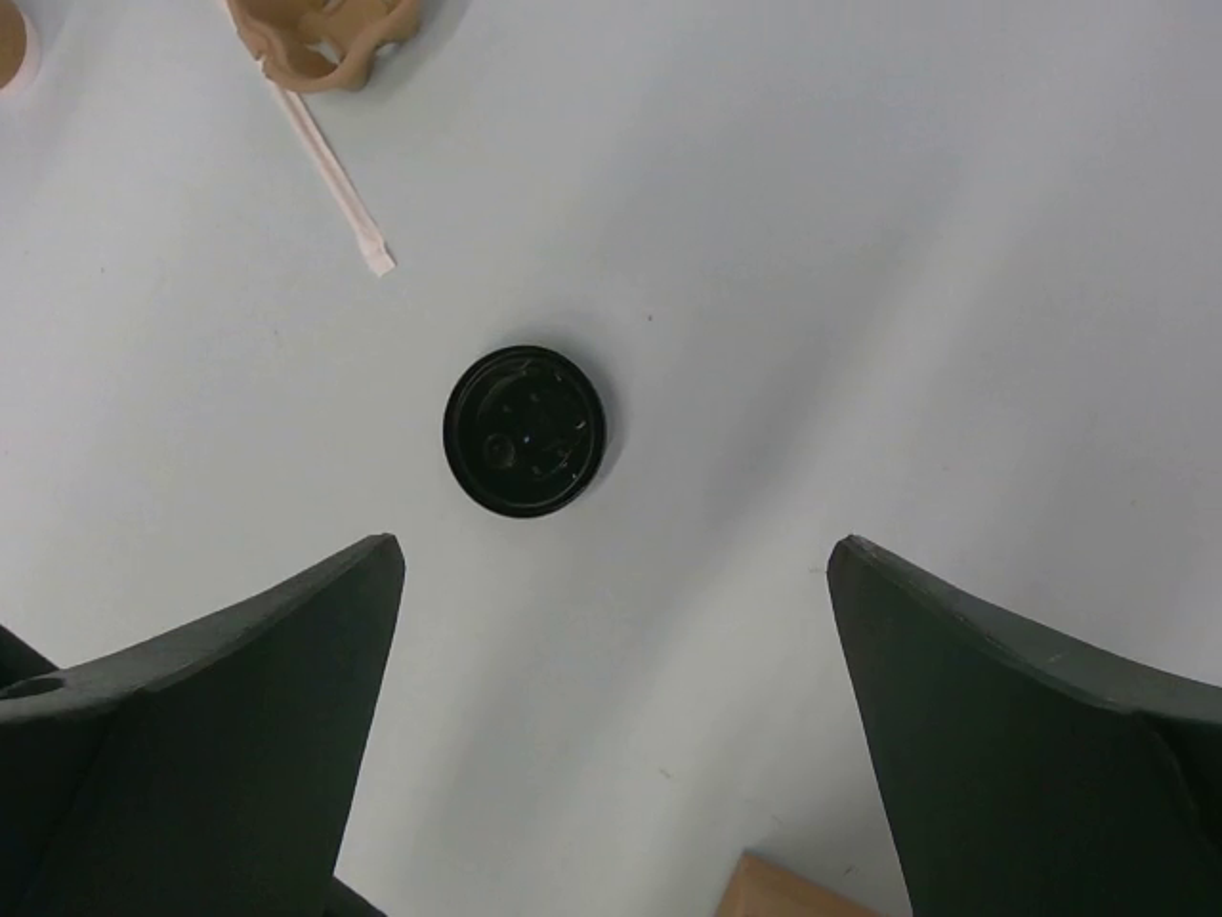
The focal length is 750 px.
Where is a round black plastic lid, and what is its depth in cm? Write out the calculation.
Position in the image: (524, 434)
Endpoints: (524, 346), (524, 516)
Size in the image = 516 - 346 = 170 px
True size ≈ 8.9 cm
Distance = focal length * true size / size in the image = 750 * 8.9 / 170 = 39.3 cm
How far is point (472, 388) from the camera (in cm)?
40.1
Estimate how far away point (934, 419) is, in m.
0.376
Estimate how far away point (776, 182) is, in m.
0.390
